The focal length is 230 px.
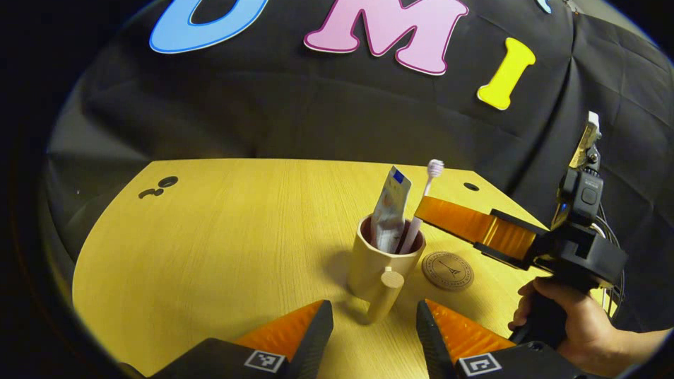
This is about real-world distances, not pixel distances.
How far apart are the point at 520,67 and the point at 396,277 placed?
77.8 centimetres

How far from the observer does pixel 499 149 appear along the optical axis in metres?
0.661

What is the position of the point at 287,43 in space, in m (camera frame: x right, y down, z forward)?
(-0.122, -0.350, 0.380)

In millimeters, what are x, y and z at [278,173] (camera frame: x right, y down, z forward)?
(-140, -43, 522)

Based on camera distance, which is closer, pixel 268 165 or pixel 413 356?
pixel 413 356

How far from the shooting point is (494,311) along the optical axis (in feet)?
0.740

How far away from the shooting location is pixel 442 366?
0.056m

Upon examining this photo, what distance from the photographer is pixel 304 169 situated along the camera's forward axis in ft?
1.828

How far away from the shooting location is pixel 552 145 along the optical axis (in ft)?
1.942

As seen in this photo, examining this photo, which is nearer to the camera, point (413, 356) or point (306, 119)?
point (413, 356)

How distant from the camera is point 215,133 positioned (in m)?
0.508

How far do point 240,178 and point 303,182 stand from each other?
146mm

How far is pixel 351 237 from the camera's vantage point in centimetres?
35.5

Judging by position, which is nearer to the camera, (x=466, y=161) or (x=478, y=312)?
(x=478, y=312)

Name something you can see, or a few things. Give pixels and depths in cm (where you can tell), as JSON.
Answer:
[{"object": "toothbrush", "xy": [436, 170]}, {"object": "beige cup", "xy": [371, 266], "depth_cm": 21.8}, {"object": "toothpaste tube", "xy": [391, 210], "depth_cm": 22.9}, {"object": "round brown coaster", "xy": [447, 271], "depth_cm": 30.3}, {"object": "wooden desktop", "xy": [210, 263], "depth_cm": 26.8}]

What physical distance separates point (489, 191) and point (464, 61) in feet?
1.520

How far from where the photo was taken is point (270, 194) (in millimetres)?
439

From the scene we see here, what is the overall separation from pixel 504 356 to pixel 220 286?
0.972ft
